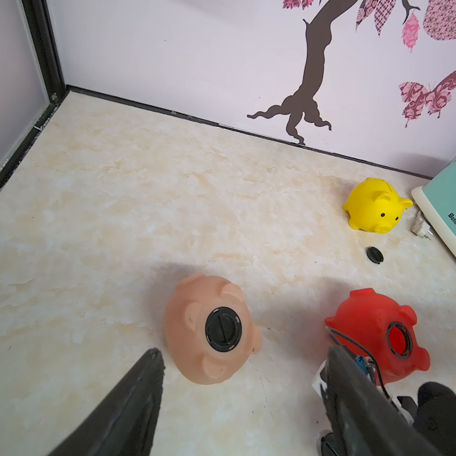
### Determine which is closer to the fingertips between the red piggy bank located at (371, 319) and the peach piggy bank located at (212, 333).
peach piggy bank

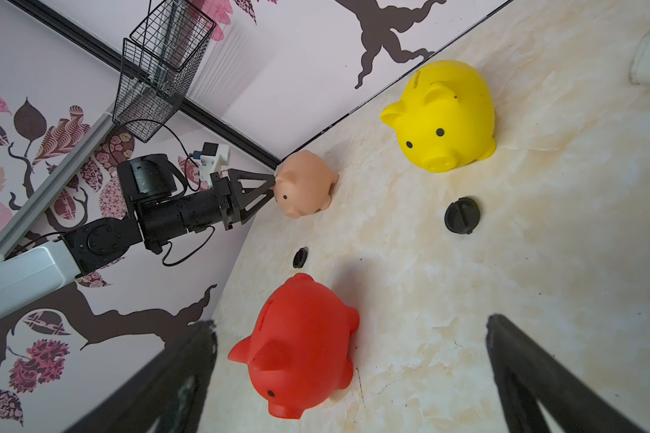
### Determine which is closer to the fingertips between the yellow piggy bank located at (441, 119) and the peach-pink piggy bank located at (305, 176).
yellow piggy bank

